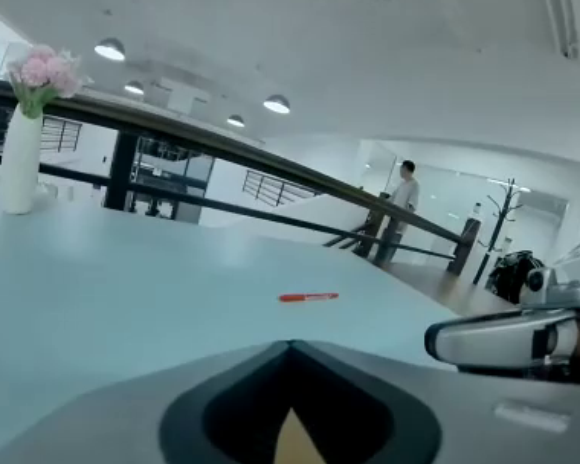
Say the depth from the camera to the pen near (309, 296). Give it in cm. 41.1cm or so.
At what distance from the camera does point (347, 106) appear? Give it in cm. Somewhere near 416.9cm.
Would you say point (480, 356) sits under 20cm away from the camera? yes
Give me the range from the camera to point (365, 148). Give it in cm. It's about 448.5cm away.
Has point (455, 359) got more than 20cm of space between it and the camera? no
